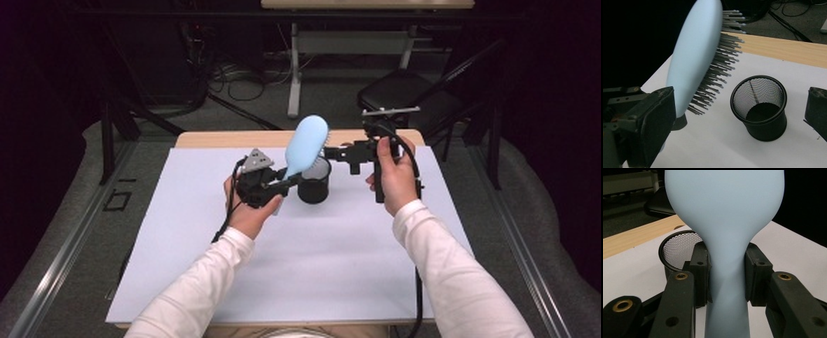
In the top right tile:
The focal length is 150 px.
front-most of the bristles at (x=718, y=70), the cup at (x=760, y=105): The bristles.
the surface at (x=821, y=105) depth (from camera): 7.4 centimetres.
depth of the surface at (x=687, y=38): 11.5 centimetres.
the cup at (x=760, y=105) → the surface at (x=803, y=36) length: 118.7 centimetres.
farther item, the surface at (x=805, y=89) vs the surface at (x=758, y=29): The surface at (x=758, y=29).
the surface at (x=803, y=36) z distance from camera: 121.6 centimetres.
